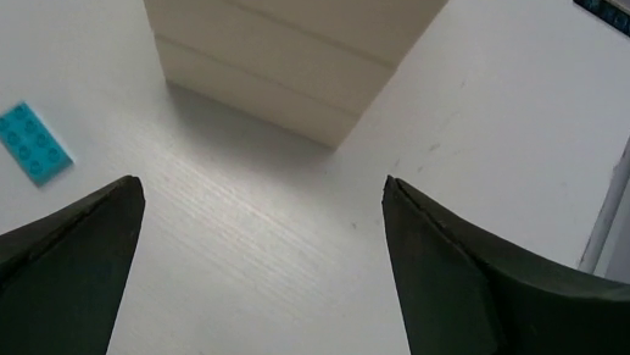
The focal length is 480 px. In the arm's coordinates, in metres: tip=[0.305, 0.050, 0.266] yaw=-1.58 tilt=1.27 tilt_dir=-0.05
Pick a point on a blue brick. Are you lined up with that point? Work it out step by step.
Blue brick: pixel (21, 131)
Where the gripper would land if lowered straight down: (229, 272)
Offset right in the image ~ -0.177 m
Offset up in the image ~ 0.105 m
Image right, in the arm's axes = (cos(yaw), sin(yaw)) = (cos(-1.58), sin(-1.58)) = (-0.009, -1.000)
Image up, in the arm's axes = (-sin(yaw), cos(yaw)) = (1.000, -0.009)
Move = offset right * image right + offset up * image up = -0.177 * (-0.009, -1.000) + 0.105 * (1.000, -0.009) = (0.107, 0.176) m
New position = tip + move = (0.305, 0.050) + (0.107, 0.176) = (0.412, 0.226) m
Length of the move = sqrt(0.107**2 + 0.176**2) = 0.206 m
Lined up (within 0.02 m)? 0.206 >= 0.02, so no
